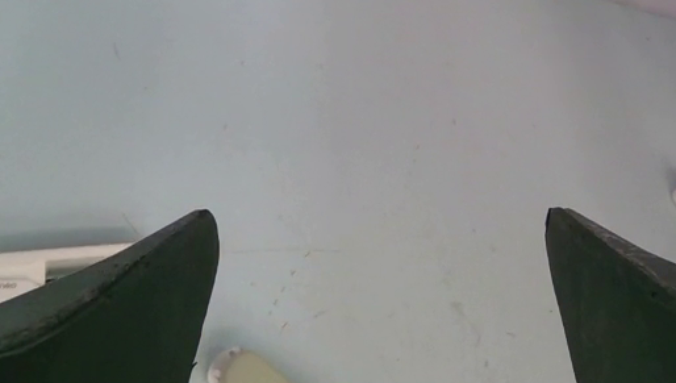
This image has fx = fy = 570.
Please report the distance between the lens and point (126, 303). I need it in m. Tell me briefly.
In camera coordinates, point (126, 303) has a depth of 0.102 meters.

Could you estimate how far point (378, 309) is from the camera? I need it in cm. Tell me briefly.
Point (378, 309) appears at a camera distance of 46.2 centimeters.

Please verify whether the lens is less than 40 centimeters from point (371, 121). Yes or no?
no

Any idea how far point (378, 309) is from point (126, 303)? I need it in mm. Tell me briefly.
Point (126, 303) lies at a distance from point (378, 309) of about 375 millimeters.

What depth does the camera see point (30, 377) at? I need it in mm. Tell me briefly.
The camera is separated from point (30, 377) by 77 millimeters.

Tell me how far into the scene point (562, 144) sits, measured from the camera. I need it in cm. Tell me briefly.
The camera is separated from point (562, 144) by 60.8 centimeters.

